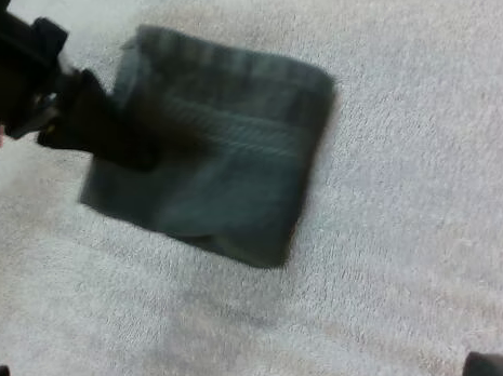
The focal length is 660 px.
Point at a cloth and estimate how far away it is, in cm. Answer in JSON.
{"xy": [235, 117], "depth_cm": 48.4}
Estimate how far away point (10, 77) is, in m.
0.387
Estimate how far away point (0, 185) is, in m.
0.683
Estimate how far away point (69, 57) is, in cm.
69.0
